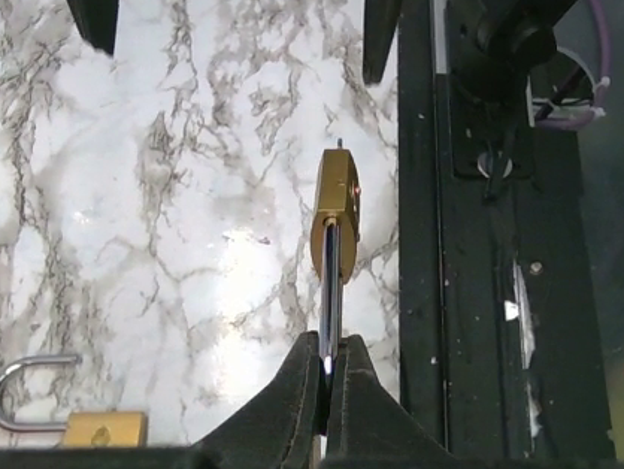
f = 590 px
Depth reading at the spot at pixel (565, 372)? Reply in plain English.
It's about 42.8 centimetres away.
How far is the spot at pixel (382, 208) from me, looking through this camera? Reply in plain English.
48.9 centimetres, roughly.
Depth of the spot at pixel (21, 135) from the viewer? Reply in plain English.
Around 51.8 centimetres.
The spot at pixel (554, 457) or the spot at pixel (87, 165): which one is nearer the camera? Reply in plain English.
Going with the spot at pixel (554, 457).
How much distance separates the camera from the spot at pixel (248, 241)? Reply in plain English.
Maybe 47.8 centimetres.
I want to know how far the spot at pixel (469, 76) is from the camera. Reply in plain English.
That's 51.0 centimetres.
